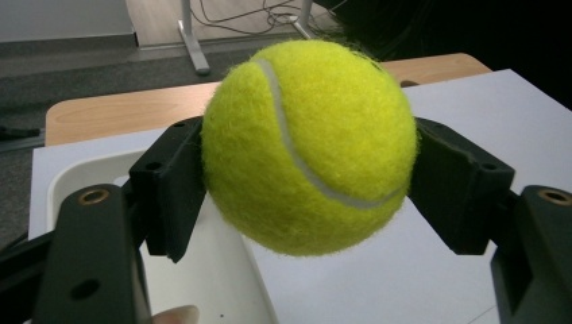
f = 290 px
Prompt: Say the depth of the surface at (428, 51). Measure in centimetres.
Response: The depth is 152 centimetres.

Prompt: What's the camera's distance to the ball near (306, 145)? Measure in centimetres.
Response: Looks like 7 centimetres.

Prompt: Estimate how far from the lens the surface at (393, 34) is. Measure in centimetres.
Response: Depth: 171 centimetres.

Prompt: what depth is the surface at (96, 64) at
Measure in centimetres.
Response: About 148 centimetres from the camera.

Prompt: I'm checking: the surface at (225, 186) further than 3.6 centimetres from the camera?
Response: yes

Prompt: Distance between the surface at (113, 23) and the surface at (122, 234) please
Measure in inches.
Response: They're about 74 inches apart.

